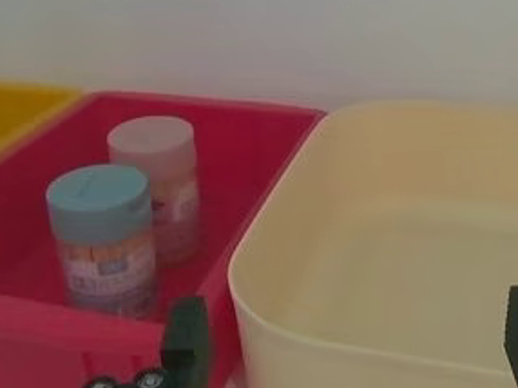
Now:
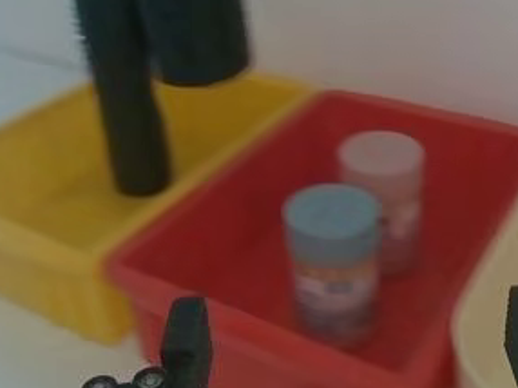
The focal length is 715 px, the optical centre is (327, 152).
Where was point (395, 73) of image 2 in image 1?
[167, 67]
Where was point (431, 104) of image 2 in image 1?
[206, 95]
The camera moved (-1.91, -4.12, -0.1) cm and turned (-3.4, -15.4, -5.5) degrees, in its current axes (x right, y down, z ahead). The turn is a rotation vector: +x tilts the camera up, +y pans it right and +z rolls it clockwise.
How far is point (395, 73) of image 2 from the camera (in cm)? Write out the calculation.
In image 1: (167, 67)
Lens distortion: small
With the camera's turn undone = (167, 67) rotated by (3.4, 15.4, 5.5) degrees = (372, 20)
Shift in y = 20 - 73 = -53 px
Pixels from centre = 20 - 152 = -132 px
Depth = (focal length * move down - pixels from centre * move ahead) / shift = (715 * (-4.12) - (-132) * (-0.1)) / (-53) = (-2945.8 - 13.2) / (-53) = -2959 / (-53) = 55.8 cm
